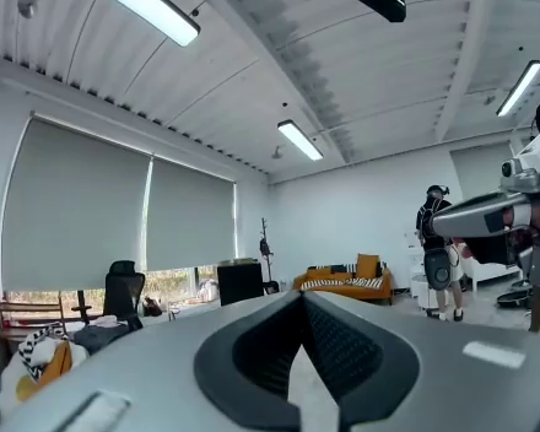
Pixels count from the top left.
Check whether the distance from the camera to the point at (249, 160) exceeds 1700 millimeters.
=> Yes
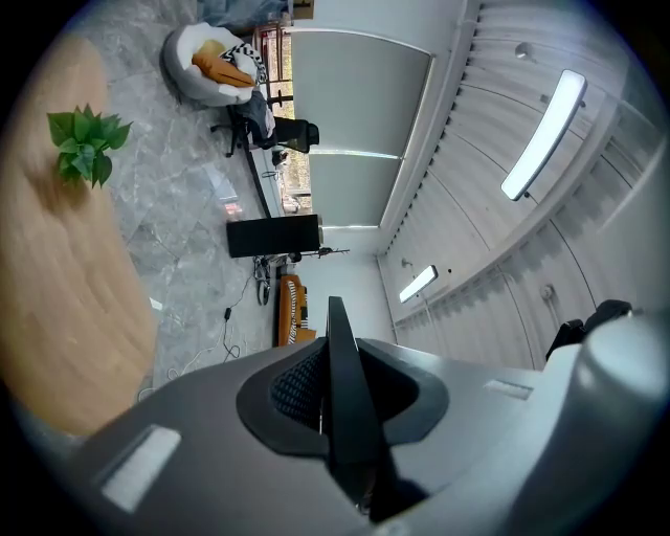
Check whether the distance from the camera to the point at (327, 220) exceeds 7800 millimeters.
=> No
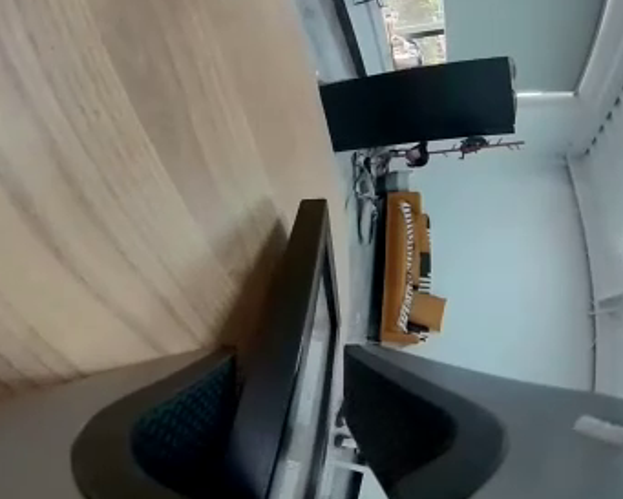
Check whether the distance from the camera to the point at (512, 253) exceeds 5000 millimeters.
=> No
